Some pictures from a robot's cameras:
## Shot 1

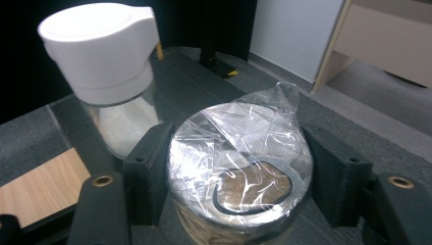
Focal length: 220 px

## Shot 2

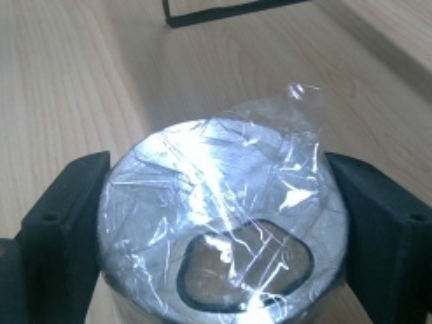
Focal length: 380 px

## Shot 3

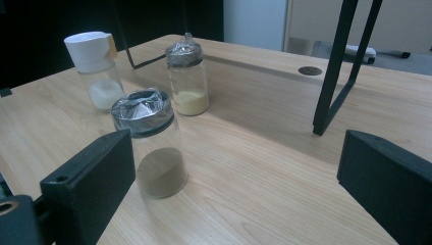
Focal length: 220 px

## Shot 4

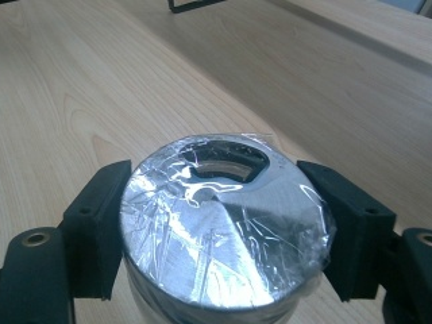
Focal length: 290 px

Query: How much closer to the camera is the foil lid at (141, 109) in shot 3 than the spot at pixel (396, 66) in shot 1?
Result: 102.5 cm.
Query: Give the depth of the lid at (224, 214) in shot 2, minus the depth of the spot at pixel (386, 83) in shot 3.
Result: -33.2 cm.
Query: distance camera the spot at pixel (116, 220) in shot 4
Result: 7.9 cm.
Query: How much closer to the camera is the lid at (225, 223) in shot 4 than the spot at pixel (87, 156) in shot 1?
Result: 17.7 cm.
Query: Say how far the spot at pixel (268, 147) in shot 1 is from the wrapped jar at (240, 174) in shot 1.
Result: 1.6 cm.
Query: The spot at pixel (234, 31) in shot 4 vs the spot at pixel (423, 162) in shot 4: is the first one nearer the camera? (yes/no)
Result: No.
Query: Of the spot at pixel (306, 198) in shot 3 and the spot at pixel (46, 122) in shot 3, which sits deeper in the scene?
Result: The spot at pixel (46, 122) in shot 3.
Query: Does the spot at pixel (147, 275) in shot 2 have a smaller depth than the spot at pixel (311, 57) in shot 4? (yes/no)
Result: Yes.
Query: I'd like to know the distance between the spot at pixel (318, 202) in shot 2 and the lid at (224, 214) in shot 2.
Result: 2.4 cm.
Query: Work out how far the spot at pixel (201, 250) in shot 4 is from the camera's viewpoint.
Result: 7.2 cm.
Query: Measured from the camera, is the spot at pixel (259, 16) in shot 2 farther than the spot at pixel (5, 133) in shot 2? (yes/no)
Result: Yes.
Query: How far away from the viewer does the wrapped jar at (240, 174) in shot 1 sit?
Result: 8.2 cm.
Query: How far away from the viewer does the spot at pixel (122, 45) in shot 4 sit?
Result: 41.0 cm.
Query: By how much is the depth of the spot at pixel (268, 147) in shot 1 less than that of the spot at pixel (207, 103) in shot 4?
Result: 24.0 cm.
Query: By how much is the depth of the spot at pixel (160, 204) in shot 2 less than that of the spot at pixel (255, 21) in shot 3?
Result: 176.6 cm.
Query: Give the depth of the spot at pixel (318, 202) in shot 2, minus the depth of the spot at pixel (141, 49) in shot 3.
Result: -63.4 cm.
